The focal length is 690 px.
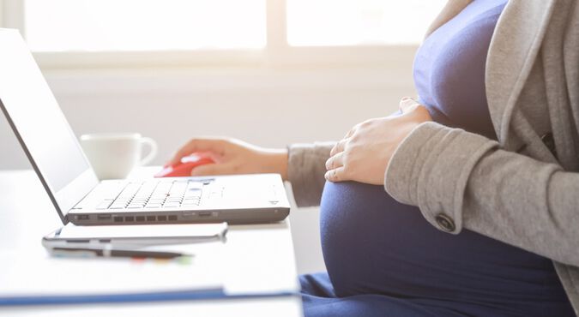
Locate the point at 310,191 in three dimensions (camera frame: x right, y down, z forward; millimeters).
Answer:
(35, 56, 1165)

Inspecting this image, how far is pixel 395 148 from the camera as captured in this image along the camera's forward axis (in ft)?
2.61

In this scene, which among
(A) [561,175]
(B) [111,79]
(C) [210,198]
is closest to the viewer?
(A) [561,175]

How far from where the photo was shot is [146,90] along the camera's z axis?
1663mm

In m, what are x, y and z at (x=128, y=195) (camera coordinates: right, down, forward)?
(-0.21, 0.05, 0.89)

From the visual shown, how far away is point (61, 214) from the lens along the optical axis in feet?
2.51

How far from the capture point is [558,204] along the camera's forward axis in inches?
25.1

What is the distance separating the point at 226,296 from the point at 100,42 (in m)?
1.39

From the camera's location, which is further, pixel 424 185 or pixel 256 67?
pixel 256 67

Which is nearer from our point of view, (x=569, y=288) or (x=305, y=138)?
(x=569, y=288)

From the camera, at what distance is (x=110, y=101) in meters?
1.67

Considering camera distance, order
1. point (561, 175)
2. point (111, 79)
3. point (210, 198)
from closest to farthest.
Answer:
point (561, 175), point (210, 198), point (111, 79)

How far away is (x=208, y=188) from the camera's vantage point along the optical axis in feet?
3.08

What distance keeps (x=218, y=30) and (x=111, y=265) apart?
4.14 feet

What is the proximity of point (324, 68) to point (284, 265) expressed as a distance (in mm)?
1196

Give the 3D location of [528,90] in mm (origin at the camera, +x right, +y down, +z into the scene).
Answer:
(256, -73, 732)

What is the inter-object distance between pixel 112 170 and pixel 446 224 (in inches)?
25.7

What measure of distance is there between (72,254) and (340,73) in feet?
3.81

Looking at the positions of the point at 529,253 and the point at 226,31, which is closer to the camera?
the point at 529,253

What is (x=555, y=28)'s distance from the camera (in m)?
0.72

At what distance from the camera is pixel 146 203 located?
0.83 metres

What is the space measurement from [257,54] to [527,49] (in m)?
1.10

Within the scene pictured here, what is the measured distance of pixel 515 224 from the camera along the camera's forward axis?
0.66 metres
